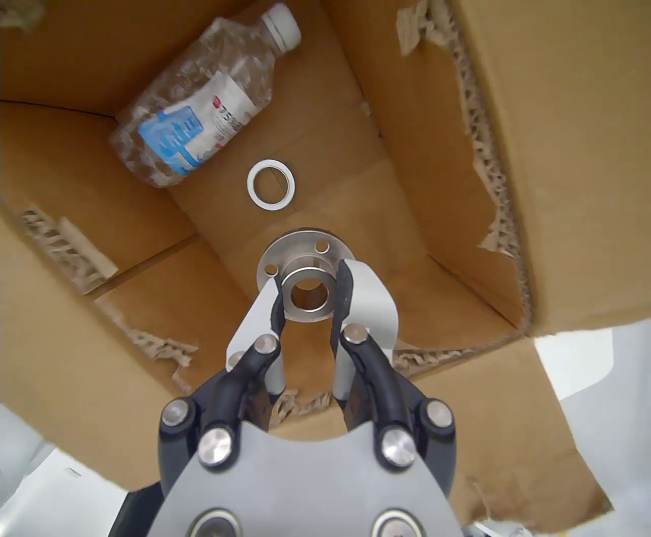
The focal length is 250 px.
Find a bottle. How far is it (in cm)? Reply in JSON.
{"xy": [211, 92], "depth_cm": 18.9}
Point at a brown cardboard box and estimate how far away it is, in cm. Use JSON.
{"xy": [471, 312], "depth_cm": 17.0}
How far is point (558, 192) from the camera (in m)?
0.095
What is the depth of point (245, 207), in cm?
27.6
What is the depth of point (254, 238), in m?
0.290
